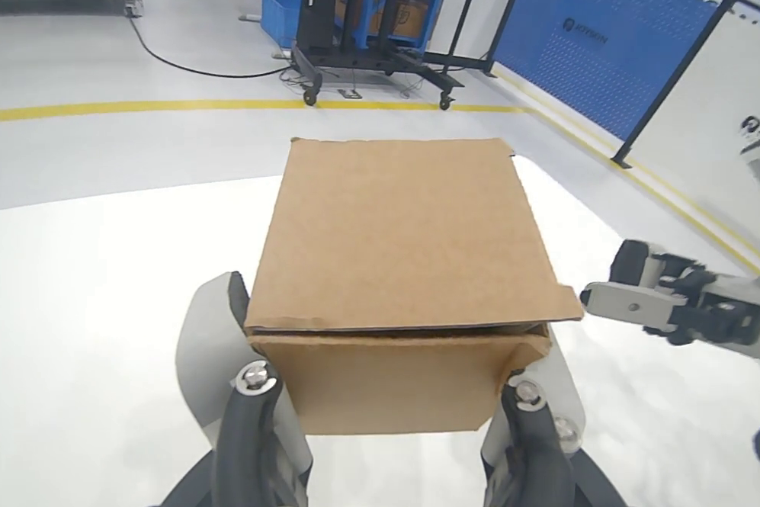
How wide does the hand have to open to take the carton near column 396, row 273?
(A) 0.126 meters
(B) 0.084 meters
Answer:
B
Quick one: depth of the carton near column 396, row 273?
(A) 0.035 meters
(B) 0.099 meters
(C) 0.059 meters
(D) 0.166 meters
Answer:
B
